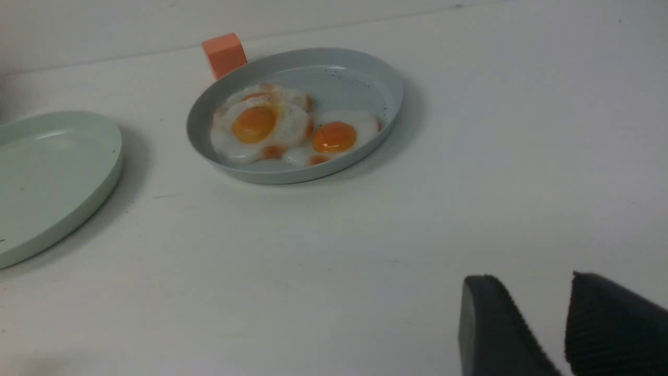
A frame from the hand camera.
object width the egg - 9.2 cm
